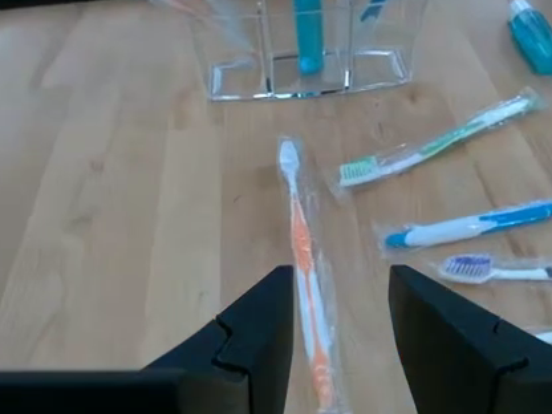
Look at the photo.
* **depth at the teal tube at x=307, y=15:** 34.0 cm
* **depth at point x=187, y=90:** 38.8 cm
* **range to the orange wrapped toothbrush at x=307, y=274:** 26.5 cm
* **front-most of point x=0, y=114, point x=59, y=258:** Point x=59, y=258
* **distance from camera to point x=238, y=349:** 6.5 cm
* **measured depth of point x=218, y=70:** 40.1 cm
